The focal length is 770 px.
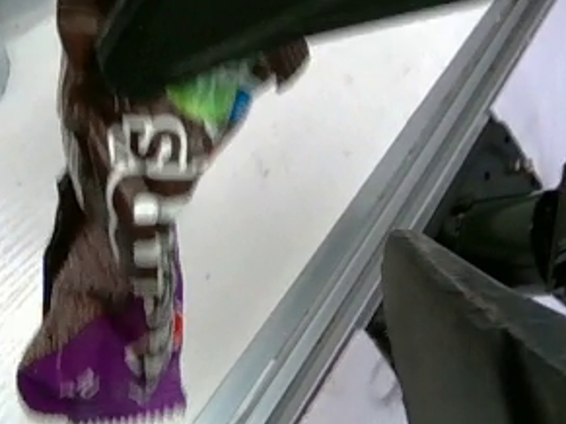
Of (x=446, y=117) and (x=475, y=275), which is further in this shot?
(x=446, y=117)

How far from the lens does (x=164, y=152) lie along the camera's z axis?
0.458ft

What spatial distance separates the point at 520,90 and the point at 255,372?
12.87 inches

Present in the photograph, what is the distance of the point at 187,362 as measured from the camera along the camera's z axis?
0.354 m

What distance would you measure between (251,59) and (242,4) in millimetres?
12

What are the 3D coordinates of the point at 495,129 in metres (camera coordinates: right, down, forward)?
(0.147, -0.058, 0.545)

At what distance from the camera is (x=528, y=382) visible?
87 millimetres

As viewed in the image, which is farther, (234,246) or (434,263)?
(234,246)

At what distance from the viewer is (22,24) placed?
12.44 inches

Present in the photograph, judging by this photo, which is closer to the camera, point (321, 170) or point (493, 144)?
point (321, 170)

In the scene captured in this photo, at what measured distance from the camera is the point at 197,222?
36.7 centimetres

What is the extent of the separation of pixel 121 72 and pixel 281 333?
0.920ft

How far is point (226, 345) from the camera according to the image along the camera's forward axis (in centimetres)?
37.1

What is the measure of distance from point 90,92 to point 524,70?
1.690 ft

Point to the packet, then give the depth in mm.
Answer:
[111, 269], 148 mm

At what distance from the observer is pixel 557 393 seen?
0.080m

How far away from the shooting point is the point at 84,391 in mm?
155

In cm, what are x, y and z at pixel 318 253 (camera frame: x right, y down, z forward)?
(1.8, 2.2, 42.1)
